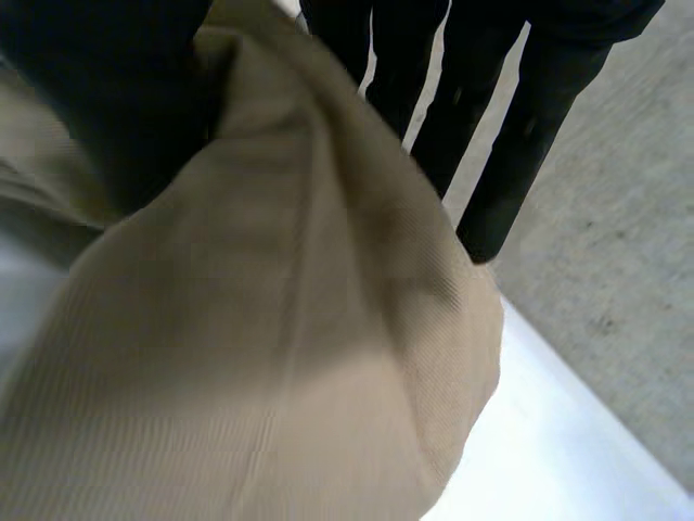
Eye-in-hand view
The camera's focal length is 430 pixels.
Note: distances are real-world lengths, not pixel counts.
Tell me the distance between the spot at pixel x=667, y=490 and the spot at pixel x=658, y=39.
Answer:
about 0.547 m
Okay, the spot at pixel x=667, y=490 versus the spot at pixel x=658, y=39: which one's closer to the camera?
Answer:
the spot at pixel x=667, y=490
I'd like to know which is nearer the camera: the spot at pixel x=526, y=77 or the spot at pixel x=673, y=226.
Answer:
the spot at pixel x=526, y=77
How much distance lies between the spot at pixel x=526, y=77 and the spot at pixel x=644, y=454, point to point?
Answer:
about 0.582 m
